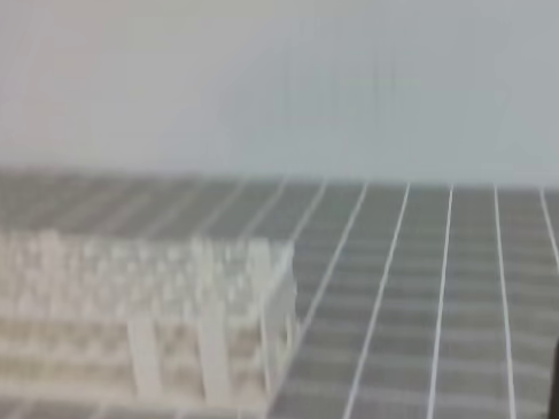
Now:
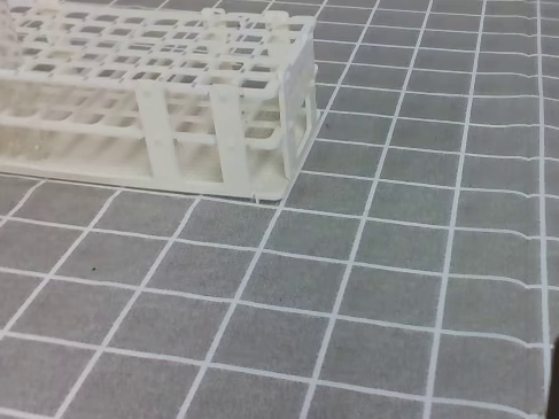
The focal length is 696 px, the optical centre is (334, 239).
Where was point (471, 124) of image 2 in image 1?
[442, 333]
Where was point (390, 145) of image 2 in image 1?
[367, 354]
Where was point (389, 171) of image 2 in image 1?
[366, 382]
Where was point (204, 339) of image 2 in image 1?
out of view
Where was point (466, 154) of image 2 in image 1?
[439, 361]
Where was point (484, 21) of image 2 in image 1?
[450, 235]
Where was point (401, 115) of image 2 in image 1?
[376, 327]
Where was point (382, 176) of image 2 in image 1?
[360, 387]
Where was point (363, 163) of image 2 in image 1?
[341, 375]
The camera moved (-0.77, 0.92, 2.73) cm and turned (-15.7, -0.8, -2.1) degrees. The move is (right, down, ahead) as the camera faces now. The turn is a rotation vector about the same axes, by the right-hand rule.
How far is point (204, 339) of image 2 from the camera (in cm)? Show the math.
Match in image 1: out of view, so can't triangulate
Depth ≈ 31.3 cm
